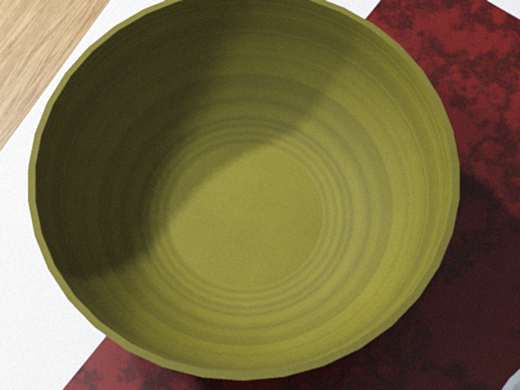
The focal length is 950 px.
Q: Guess how far the bowl at (x=243, y=184) is from the lens.
A: Roughly 44.1 cm.
Q: the spot at (x=301, y=268) further than 100 cm from cam
True or false?
A: False.
Q: The spot at (x=236, y=65) to the bowl at (x=243, y=184), how far?
A: Roughly 5.6 cm.
Q: How far are the spot at (x=364, y=35) and the spot at (x=301, y=268) from each other?
A: Roughly 10.7 cm.
Q: Say how far the spot at (x=110, y=321) is from the spot at (x=255, y=220).
A: Roughly 9.0 cm.
Q: Is it the case that the spot at (x=255, y=220) is closer to the camera than the spot at (x=34, y=93)? True or false?
A: True.
Q: I'd like the distance from the camera to the spot at (x=236, y=65).
A: Roughly 44.5 cm.
